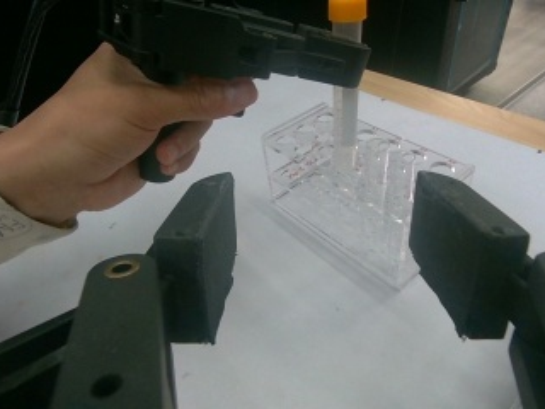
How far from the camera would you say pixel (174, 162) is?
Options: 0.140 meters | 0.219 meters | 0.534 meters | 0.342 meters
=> 0.219 meters
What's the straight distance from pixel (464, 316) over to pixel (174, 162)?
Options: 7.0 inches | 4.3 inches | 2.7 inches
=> 7.0 inches
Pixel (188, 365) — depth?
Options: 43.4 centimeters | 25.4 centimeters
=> 25.4 centimeters
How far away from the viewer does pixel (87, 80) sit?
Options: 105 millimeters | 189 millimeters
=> 189 millimeters
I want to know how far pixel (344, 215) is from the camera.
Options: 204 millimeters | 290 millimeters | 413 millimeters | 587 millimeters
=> 290 millimeters
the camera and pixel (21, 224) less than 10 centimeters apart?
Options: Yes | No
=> No
